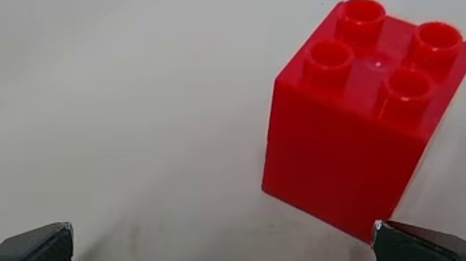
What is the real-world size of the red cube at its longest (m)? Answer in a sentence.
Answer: The span of the red cube along its longest direction is 0.050 m.
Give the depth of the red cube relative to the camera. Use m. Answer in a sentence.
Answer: As far as I can tell, the red cube is 0.108 m from the camera.
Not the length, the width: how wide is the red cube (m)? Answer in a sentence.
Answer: The width of the red cube is 0.033 m.
